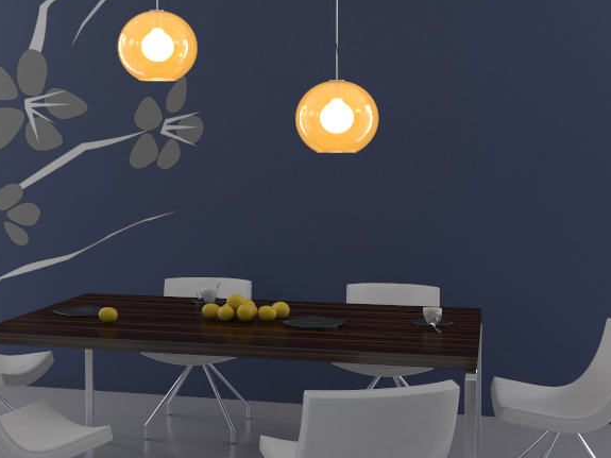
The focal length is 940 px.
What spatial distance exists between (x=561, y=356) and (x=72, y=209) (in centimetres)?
311

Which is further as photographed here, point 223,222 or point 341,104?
point 223,222

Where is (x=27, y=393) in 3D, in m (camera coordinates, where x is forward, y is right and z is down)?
(5.95, -1.77, 1.05)

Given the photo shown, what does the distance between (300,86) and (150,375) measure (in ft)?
6.72

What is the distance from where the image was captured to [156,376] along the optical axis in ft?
19.5

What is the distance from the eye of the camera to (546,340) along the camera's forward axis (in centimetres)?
547

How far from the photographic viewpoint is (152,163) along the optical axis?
585 centimetres

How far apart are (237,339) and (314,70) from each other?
2333mm

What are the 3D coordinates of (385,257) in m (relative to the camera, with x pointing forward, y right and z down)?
(5.61, 0.47, 0.17)

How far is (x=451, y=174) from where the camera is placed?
5497 millimetres

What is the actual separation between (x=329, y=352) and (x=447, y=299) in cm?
212

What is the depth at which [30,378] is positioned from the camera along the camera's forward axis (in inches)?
177

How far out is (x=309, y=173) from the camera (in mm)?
5662

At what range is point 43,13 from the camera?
592cm

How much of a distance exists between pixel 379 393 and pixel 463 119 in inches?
114

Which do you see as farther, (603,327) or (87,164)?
(87,164)

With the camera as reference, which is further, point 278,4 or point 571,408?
point 278,4

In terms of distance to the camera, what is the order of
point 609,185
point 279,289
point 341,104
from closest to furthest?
point 341,104 → point 609,185 → point 279,289

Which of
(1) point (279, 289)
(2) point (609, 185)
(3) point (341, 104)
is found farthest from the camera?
(1) point (279, 289)

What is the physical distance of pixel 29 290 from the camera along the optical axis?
6085 millimetres

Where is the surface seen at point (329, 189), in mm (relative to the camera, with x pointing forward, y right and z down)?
(5645, 144, -236)

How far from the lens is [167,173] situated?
230 inches

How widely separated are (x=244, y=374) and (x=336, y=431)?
3027mm
